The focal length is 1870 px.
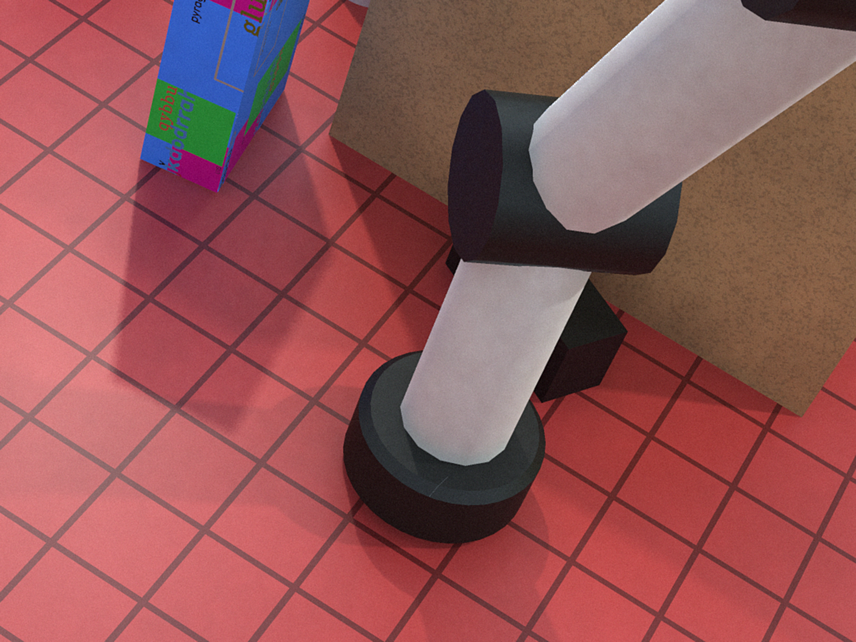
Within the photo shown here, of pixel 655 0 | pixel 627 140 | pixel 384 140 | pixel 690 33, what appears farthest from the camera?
pixel 384 140

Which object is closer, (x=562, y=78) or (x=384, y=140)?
(x=562, y=78)

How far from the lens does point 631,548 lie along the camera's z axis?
783 mm

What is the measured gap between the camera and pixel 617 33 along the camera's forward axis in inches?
30.93

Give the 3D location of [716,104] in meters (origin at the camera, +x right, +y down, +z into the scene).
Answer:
(0.080, -0.060, 0.521)

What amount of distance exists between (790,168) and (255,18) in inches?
9.12

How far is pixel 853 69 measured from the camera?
74.2 cm

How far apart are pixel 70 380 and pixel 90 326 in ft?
0.10

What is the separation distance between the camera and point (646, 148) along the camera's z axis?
22.07 inches

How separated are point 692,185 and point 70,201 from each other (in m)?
0.27

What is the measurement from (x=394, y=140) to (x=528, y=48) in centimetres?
9.7

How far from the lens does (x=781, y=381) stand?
2.799ft

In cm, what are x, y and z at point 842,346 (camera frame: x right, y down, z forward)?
(18.3, 1.1, 82.5)

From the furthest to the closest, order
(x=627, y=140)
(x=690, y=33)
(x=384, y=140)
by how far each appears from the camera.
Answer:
1. (x=384, y=140)
2. (x=627, y=140)
3. (x=690, y=33)

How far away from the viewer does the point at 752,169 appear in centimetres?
79.3

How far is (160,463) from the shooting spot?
74.7 centimetres

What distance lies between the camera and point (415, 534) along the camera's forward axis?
0.75m

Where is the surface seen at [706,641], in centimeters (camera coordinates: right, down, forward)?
(11.3, 13.0, 76.1)

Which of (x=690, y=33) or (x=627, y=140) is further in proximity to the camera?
(x=627, y=140)

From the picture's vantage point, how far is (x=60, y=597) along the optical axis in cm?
69.5

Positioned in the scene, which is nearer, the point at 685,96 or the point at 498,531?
the point at 685,96

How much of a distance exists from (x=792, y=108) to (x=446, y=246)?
18.3 cm

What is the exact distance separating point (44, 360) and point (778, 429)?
0.33 metres
